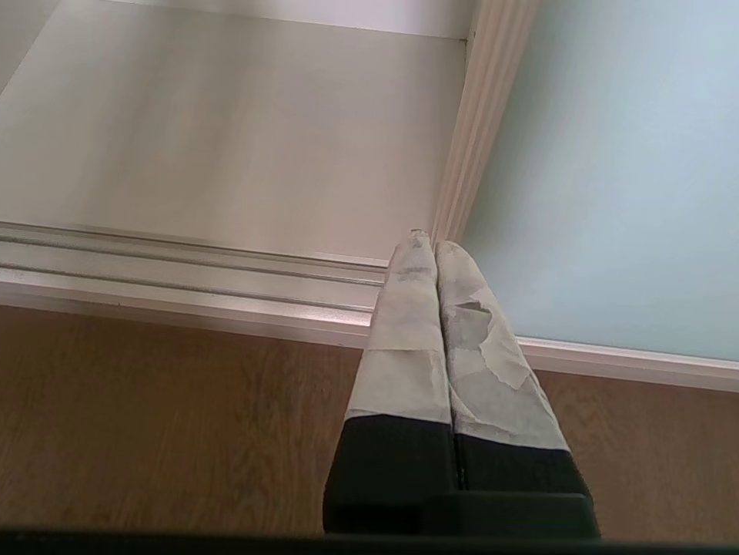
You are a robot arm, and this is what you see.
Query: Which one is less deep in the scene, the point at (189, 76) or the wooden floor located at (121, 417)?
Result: The wooden floor located at (121, 417).
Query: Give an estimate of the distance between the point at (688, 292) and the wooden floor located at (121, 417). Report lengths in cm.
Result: Approximately 70.3 cm.
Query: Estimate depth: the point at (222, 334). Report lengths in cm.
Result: Approximately 72.7 cm.
